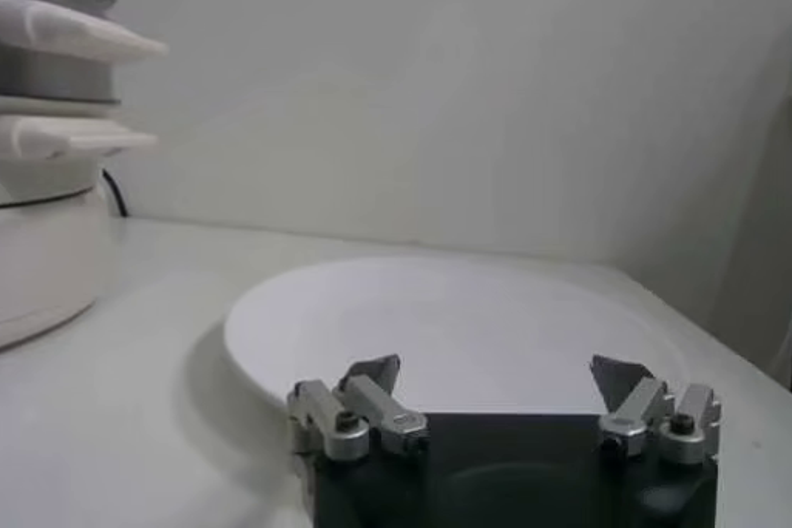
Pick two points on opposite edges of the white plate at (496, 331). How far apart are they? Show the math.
True span ≈ 30.9 cm
Opposite edges: (226, 327), (668, 343)
Apparent span = √((668 − 226)² + (343 − 327)²) = 442 px
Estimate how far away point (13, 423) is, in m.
0.246
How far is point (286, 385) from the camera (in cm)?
26.4
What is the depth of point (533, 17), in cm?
61.7
